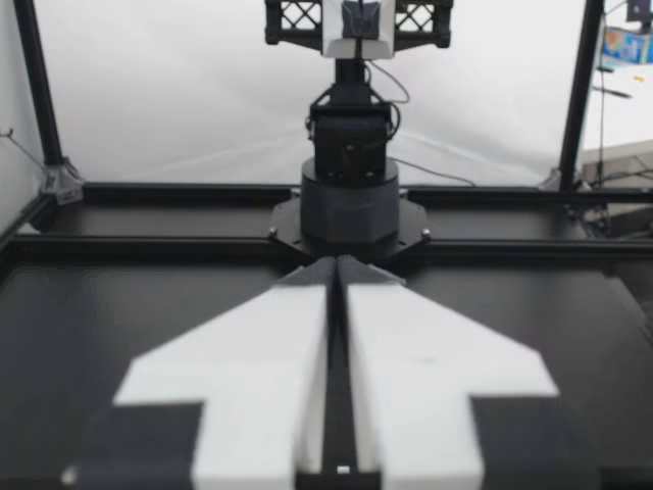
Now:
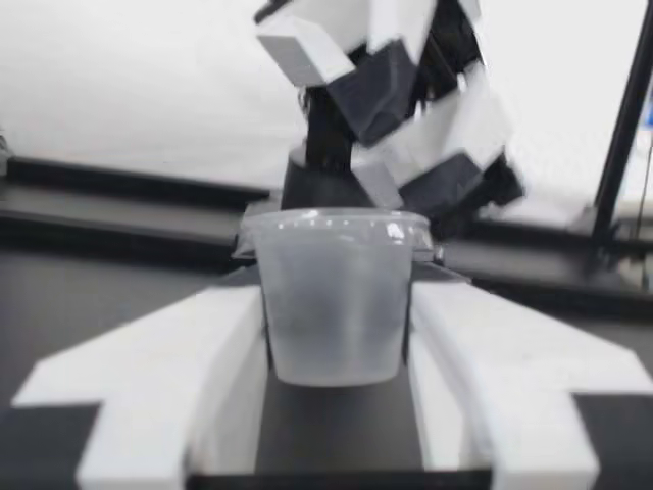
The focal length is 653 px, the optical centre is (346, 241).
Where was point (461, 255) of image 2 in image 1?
[448, 226]
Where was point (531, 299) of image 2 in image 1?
[502, 258]
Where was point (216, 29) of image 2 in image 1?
[232, 55]
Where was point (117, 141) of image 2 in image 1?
[164, 155]
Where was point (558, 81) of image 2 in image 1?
[522, 63]
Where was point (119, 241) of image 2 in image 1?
[185, 250]
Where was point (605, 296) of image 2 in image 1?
[560, 249]
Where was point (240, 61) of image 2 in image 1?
[255, 78]
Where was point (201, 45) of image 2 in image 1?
[221, 70]
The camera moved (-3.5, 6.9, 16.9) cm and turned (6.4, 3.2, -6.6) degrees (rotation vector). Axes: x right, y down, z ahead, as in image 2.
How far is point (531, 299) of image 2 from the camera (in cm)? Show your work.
Match in image 1: (502, 258)
Lens distortion: small
With the camera's turn undone = (502, 258) rotated by (-6.4, -3.2, 6.6) degrees = (458, 347)
Parallax in x = 458 − 531 = -73 px
Pixels from centre = 458 − 346 = 112 px
Depth = (focal length × move right − pixels from centre × move ahead) ÷ parallax = (653 × (-3.5) − 112 × 16.9) ÷ (-73) = (-2285.5 − 1892.8) ÷ (-73) = -4178.3 ÷ (-73) = 57.2 cm
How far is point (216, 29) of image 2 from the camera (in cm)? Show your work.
Match in image 1: (232, 55)
Lens distortion: small
With the camera's turn undone = (232, 55) rotated by (-6.4, -3.2, 6.6) degrees = (215, 116)
Parallax in y = 116 − 29 = 87 px
Pixels from centre = 116 − 241 = -125 px
Depth = (focal length × move down − pixels from centre × move ahead) ÷ parallax = (653 × 6.9 − (-125) × 16.9) ÷ 87 = (4505.7 − (-2112.5)) ÷ 87 = 6618.2 ÷ 87 = 76.1 cm
